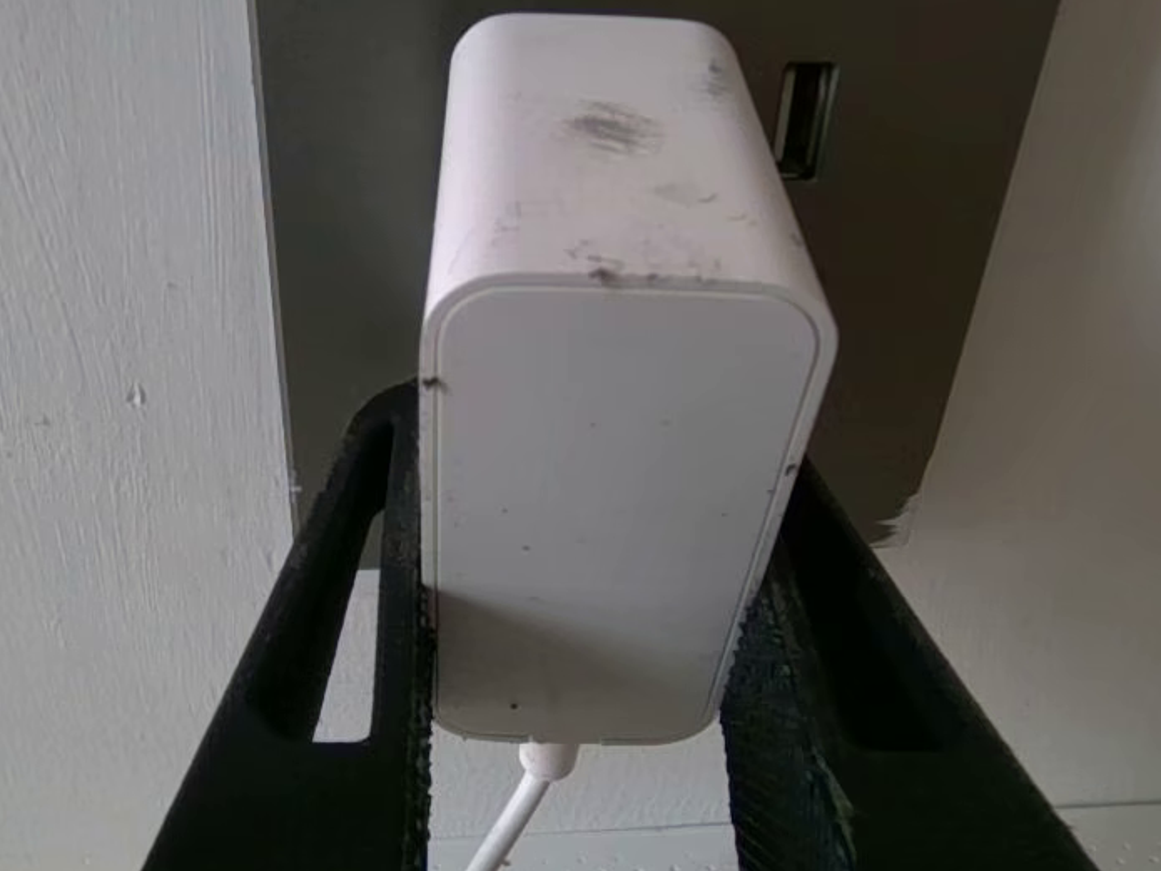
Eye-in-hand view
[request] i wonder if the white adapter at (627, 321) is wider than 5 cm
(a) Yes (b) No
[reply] b
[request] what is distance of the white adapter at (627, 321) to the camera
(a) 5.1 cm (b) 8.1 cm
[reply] b
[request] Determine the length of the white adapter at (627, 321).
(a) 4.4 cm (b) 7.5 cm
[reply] b
